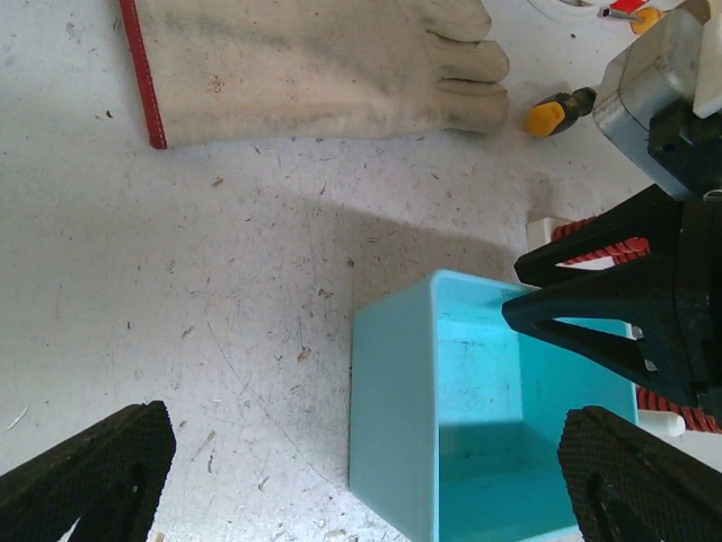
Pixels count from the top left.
Q: How far forward is the glove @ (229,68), measured from the fingertips along where the gripper points? No need to be exact.
A: About 6 inches.
Q: How far forward is the teal bin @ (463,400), measured from the fingertips along where the gripper points? No need to be exact.
A: About 5 inches.
Q: Alignment to the glove, two components please: lateral and vertical. No need to be exact.
A: Left 3 inches / up 3 inches.
Q: Tell me whether the teal bin is left or right of the end effector.
A: Right.
